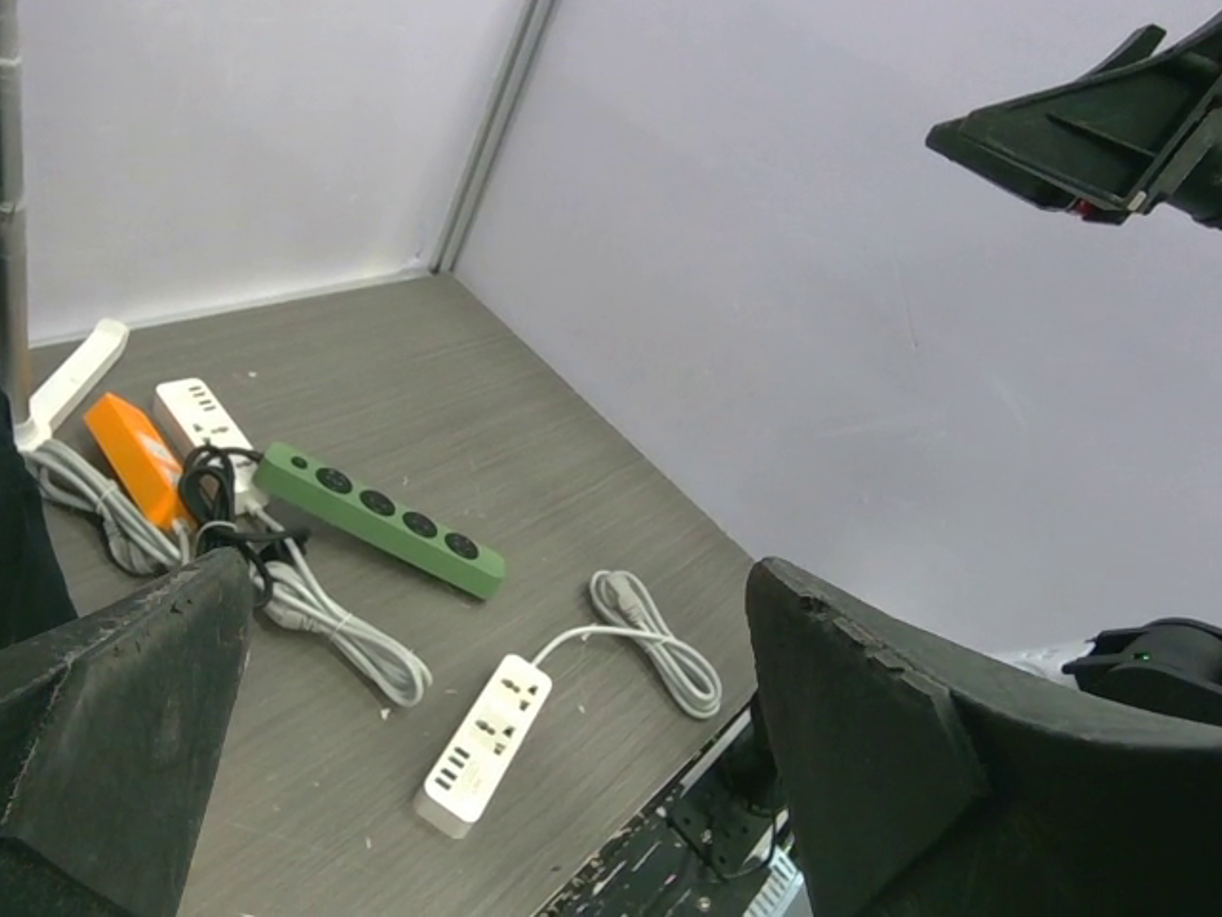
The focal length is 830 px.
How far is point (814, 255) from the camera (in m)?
0.876
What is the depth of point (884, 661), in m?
0.092
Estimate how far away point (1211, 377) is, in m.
0.689
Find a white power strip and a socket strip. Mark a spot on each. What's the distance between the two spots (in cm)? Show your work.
White power strip: pixel (466, 772), depth ≈ 63.6 cm
Socket strip: pixel (298, 478), depth ≈ 73.3 cm
Offset in the image plane ≈ 27.3 cm
Depth offset = 73.3 - 63.6 = 9.7 cm
Straight-line distance = sqrt(offset in the image plane^2 + depth offset^2) = sqrt(27.3^2 + 9.7^2) = 29.0 cm
